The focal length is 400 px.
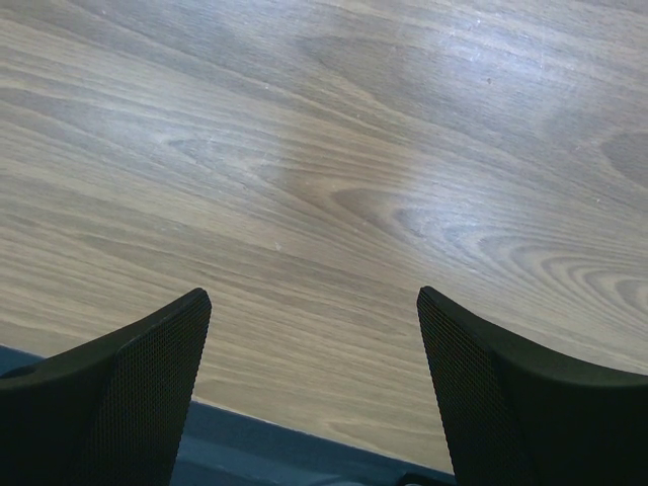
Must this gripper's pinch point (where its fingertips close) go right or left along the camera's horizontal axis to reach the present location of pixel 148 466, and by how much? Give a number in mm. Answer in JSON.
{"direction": "left", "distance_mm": 40}

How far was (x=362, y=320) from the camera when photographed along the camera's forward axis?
0.254 meters

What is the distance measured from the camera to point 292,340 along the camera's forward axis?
264 mm

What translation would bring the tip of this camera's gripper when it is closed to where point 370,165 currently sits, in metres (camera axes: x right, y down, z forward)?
(0.028, -0.061, 0.062)

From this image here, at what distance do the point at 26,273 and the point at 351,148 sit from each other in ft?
0.727

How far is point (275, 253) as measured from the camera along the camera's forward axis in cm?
23.7

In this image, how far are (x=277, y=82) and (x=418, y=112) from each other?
71mm

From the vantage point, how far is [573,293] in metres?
0.237

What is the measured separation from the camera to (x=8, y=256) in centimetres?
24.9

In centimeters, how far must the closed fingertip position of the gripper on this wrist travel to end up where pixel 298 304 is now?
10.4

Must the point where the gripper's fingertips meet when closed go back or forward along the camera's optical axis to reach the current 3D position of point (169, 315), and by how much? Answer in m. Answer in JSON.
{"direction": "back", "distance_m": 0.033}

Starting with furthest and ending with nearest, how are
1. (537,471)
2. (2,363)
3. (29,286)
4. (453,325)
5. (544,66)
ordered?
(2,363) > (29,286) > (544,66) > (453,325) > (537,471)

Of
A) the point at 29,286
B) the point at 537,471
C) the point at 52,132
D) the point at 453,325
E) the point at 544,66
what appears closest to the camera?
the point at 537,471

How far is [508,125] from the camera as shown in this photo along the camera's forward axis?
0.649 ft

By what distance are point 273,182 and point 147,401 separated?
0.461 ft

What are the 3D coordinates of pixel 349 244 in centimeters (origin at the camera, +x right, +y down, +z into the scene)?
(1.4, -0.1, 23.1)

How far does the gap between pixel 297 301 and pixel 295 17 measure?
155mm

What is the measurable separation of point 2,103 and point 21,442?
8.62 inches

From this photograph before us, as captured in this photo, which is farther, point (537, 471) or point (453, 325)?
point (453, 325)

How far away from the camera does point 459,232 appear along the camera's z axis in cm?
22.4

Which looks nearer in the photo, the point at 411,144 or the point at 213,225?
the point at 411,144

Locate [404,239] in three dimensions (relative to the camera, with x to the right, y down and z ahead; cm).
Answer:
(4.5, -0.4, 22.8)

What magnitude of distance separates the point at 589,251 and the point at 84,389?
9.72 inches

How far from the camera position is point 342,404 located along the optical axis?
0.287 meters

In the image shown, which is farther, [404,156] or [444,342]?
[404,156]

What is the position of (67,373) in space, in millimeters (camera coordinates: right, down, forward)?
(-49, 24, 75)

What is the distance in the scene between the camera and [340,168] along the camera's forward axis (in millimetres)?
212
